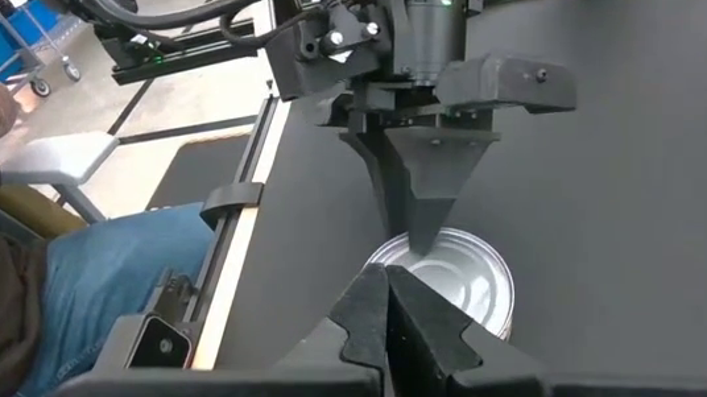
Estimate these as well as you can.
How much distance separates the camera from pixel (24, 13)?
approx. 2.845 meters

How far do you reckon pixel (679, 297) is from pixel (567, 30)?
approx. 0.288 meters

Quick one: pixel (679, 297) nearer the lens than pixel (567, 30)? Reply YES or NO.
YES

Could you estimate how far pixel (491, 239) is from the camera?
approx. 0.284 meters

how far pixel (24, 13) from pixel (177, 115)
approx. 1.642 meters

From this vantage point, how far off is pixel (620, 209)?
approx. 0.273 meters

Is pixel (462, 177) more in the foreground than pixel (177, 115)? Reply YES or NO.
YES

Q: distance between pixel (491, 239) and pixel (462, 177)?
approx. 0.067 meters

